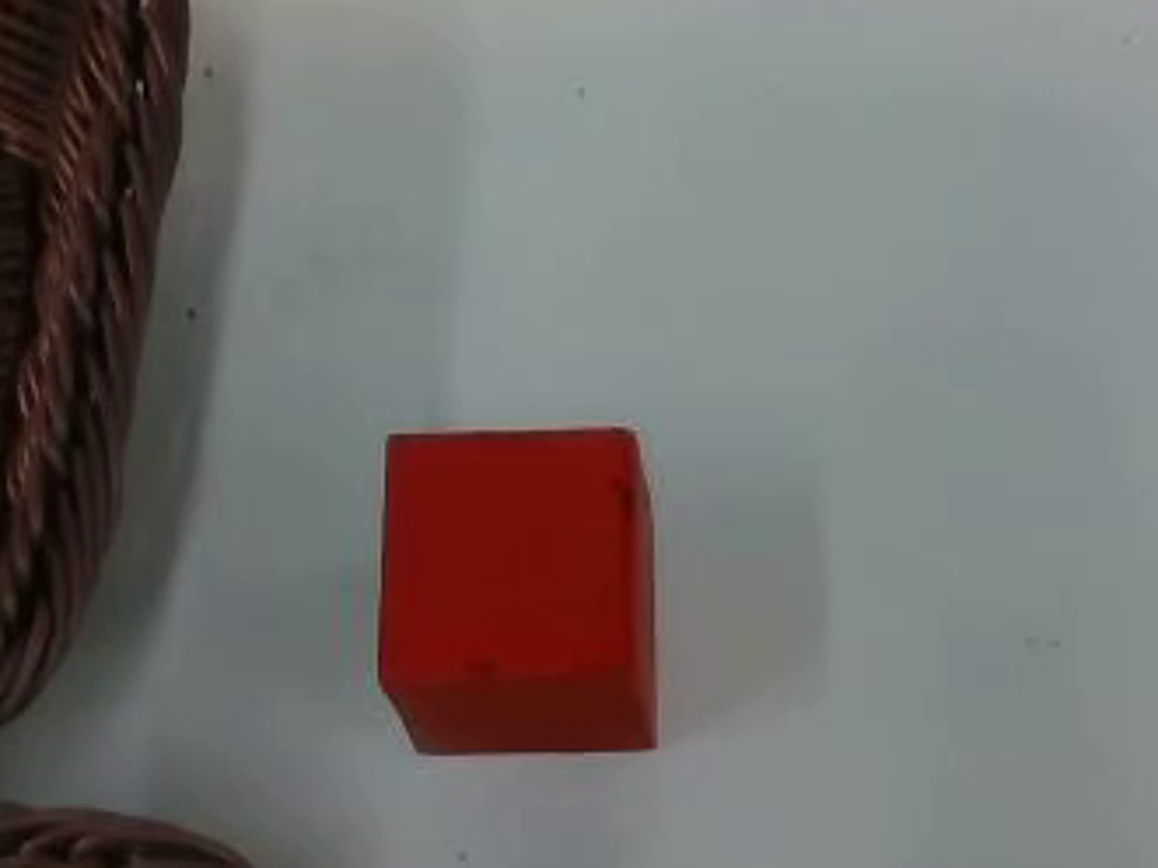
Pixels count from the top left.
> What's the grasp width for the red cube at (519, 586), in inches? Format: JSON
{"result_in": 2.0}
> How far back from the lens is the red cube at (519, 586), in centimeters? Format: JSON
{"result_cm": 39.1}
